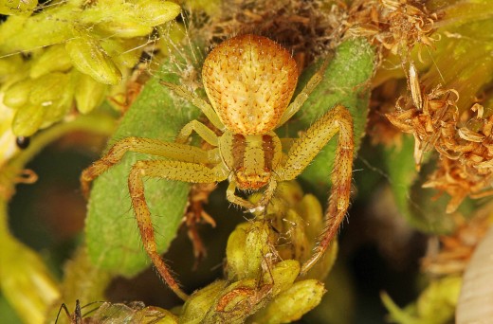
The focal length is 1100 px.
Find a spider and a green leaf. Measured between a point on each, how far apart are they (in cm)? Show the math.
Spider: pixel (242, 140), depth ≈ 5.3 cm
Green leaf: pixel (159, 193), depth ≈ 5.1 cm
Offset in the image plane ≈ 0.5 cm
Depth offset = 5.3 − 5.1 = 0.2 cm
Distance = √(offset in the image plane² + depth offset²) = √(0.5² + 0.2²) = 0.5 cm
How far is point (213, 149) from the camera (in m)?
0.053
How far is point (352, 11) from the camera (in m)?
0.050
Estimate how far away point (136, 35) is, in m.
0.049
